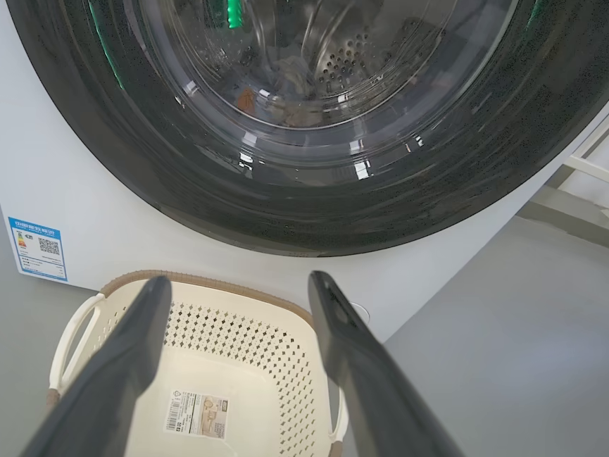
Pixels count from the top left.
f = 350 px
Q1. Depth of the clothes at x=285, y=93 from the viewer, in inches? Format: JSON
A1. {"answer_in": 12.6}

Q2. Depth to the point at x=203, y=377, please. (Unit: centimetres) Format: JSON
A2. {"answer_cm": 44.6}

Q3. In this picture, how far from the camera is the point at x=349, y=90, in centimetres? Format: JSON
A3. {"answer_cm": 32.4}

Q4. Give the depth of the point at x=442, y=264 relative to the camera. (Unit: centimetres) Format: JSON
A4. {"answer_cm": 45.3}

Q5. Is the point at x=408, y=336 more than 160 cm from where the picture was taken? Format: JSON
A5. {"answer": false}

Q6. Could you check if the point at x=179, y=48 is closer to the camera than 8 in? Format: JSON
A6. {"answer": false}

